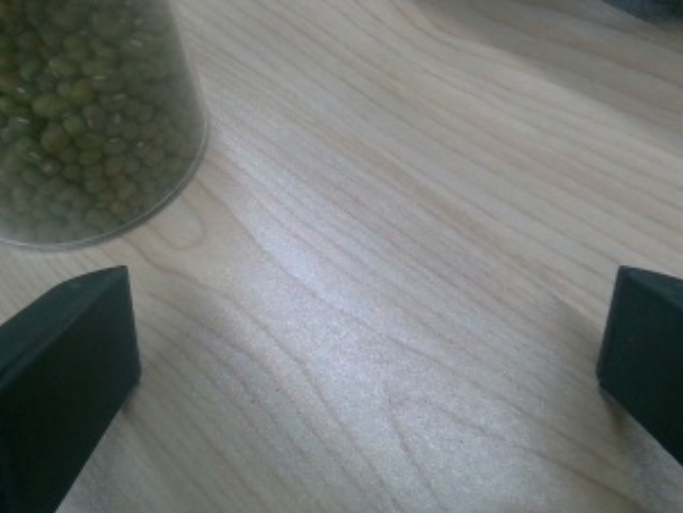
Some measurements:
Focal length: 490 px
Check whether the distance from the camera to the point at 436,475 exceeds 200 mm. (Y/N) N
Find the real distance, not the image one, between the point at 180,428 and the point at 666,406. 100 mm
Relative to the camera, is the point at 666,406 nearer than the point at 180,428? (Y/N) Y
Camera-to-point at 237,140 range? 163 mm
